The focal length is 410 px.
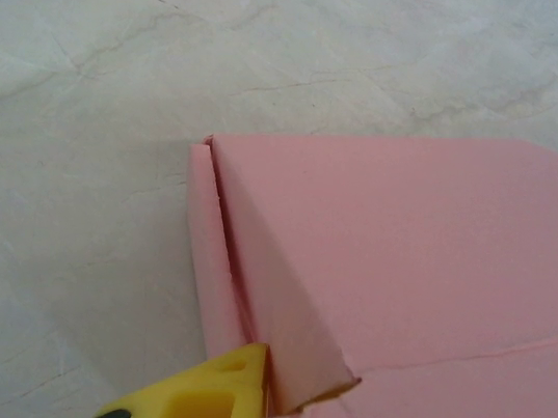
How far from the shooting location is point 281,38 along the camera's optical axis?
0.757ft

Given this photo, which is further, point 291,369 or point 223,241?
point 223,241

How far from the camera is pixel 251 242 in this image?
0.098m

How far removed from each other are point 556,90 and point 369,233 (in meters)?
0.281

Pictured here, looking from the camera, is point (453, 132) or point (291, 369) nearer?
point (291, 369)

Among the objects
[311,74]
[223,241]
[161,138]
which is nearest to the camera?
[223,241]

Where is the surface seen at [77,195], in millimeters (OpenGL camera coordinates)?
(-76, 5, -153)

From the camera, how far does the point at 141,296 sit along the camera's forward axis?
5.58 inches

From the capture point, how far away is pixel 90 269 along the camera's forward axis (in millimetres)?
141

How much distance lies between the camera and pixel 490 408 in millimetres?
55

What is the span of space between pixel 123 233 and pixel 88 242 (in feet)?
0.039

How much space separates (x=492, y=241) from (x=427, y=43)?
21.6 cm

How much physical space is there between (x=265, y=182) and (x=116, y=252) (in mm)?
70

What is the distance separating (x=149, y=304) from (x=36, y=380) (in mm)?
39

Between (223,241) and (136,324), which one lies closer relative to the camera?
(223,241)

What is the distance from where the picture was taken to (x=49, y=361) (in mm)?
124

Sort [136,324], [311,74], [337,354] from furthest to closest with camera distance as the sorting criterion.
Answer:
[311,74] → [136,324] → [337,354]

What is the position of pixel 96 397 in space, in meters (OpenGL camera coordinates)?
(-0.056, -0.058, -0.123)

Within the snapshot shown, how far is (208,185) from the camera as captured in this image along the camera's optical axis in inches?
4.96

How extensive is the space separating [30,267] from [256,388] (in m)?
0.104

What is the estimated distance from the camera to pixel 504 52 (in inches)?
11.64

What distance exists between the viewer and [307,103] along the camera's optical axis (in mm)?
211

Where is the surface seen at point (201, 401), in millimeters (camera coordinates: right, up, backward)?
(-14, -34, -70)
